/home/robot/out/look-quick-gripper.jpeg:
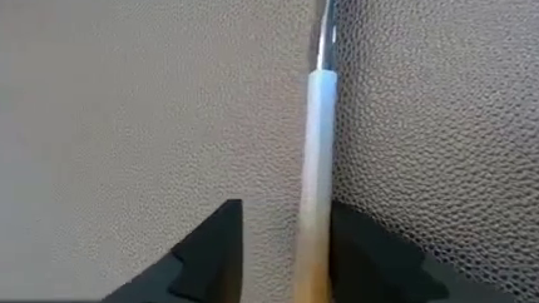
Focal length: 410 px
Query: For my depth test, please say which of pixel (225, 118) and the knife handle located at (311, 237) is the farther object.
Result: pixel (225, 118)
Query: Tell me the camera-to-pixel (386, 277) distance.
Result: 71 mm
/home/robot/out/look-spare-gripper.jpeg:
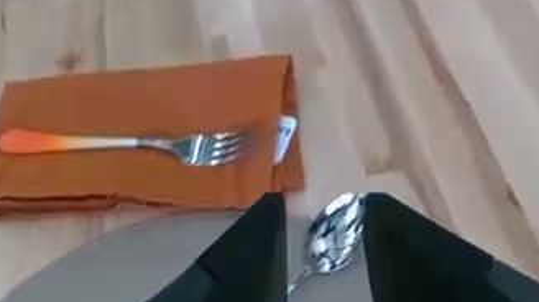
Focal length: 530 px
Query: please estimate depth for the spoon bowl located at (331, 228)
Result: 344 mm
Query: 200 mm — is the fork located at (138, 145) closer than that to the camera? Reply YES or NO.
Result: NO
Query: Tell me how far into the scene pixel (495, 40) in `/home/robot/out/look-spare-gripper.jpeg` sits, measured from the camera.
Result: 412 mm
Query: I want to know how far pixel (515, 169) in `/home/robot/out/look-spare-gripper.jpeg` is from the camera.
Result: 352 mm
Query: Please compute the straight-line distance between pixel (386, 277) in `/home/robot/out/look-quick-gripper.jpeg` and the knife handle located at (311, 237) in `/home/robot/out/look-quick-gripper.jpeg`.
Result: 29 mm
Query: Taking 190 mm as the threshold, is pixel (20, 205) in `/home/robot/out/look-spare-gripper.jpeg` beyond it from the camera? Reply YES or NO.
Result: YES
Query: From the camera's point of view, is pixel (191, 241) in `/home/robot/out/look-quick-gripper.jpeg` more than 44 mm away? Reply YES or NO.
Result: YES
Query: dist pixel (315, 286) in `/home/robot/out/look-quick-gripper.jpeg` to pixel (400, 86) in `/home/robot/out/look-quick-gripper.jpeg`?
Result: 53 mm
